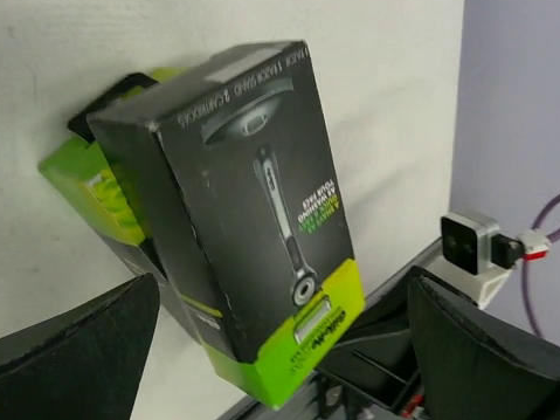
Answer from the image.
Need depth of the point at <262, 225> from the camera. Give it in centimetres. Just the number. 22.9
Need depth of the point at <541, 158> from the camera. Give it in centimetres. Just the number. 66.0
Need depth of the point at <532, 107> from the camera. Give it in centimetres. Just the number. 64.7
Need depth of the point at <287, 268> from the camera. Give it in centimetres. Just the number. 24.8
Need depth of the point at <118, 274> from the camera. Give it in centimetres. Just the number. 29.8
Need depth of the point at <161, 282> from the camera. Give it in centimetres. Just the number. 26.9
